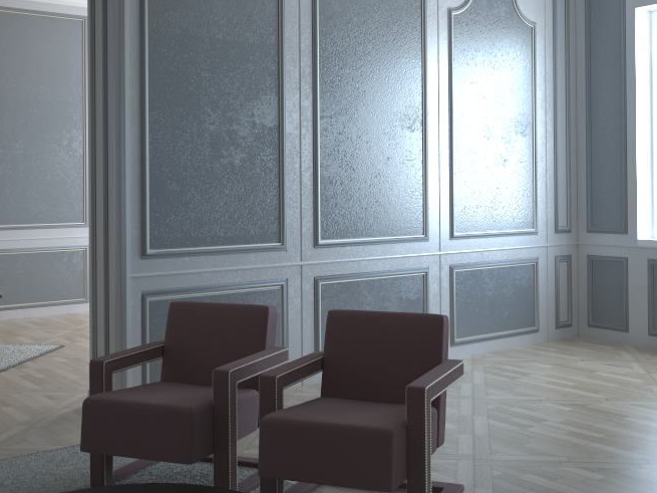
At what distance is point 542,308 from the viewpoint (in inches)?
238

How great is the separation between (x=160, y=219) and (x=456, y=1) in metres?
2.40

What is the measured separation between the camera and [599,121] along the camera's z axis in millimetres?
6023

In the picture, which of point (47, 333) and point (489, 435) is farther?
point (47, 333)

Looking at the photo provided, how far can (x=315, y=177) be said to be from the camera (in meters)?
4.88

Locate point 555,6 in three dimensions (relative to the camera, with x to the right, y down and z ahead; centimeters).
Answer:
(157, -166, 598)

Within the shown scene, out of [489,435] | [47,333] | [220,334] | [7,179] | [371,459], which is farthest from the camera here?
[7,179]

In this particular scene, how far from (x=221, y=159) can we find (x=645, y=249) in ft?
9.70

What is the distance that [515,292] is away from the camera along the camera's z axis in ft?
19.3

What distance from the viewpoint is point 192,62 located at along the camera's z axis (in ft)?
14.5

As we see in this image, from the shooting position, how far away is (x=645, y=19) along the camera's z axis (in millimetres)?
5804

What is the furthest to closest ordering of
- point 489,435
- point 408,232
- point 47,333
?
point 47,333 → point 408,232 → point 489,435

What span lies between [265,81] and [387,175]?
3.17ft

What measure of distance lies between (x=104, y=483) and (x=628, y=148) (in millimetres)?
4084

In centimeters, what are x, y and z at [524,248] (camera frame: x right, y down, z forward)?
(131, 1, 591)

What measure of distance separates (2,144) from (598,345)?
498 cm

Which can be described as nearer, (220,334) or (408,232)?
(220,334)

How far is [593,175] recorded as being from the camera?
20.0 ft

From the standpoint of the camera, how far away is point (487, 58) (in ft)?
18.5

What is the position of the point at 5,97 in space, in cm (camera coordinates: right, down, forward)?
(-267, -123, 746)

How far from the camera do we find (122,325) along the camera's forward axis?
14.1ft

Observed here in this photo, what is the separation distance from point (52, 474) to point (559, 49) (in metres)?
4.30

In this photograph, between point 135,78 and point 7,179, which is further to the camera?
point 7,179
